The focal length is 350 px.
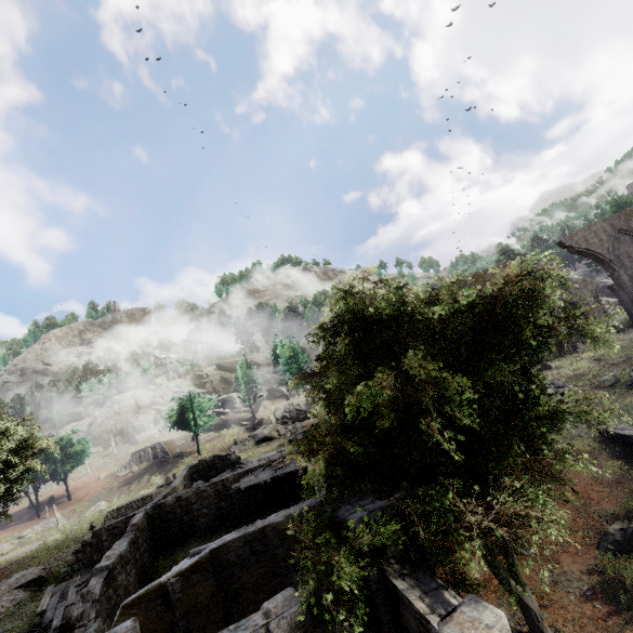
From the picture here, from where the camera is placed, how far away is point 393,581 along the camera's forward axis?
231 inches

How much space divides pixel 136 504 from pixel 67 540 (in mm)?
4895

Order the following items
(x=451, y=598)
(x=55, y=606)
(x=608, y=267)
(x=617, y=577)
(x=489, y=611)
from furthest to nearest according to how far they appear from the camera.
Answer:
1. (x=608, y=267)
2. (x=55, y=606)
3. (x=617, y=577)
4. (x=451, y=598)
5. (x=489, y=611)

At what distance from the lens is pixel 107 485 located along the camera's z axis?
162ft

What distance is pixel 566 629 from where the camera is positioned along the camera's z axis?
9.19 m

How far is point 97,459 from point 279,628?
8135cm

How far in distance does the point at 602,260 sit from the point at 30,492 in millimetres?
91568

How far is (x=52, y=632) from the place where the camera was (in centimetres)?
1448

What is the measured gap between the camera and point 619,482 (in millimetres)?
13668

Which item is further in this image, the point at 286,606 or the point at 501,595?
the point at 501,595

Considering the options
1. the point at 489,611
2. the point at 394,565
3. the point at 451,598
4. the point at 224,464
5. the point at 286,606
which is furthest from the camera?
the point at 224,464

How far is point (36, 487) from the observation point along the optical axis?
152 ft

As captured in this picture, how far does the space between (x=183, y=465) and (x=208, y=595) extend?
3710 centimetres

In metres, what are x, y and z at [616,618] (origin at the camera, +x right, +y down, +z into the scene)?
(7.48, 7.57, 9.07)

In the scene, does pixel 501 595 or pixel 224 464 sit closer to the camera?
pixel 501 595

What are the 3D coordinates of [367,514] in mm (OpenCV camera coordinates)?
(909, 3624, 6427)

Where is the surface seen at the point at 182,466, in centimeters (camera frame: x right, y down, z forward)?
(-1766, 1971, 4508)

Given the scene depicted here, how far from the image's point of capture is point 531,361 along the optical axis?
8.76 m

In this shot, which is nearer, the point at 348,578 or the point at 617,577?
the point at 348,578

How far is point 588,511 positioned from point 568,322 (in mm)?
9523

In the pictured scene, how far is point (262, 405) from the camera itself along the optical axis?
55.9 meters

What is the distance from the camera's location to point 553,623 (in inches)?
369

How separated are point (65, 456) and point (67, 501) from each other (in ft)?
20.0
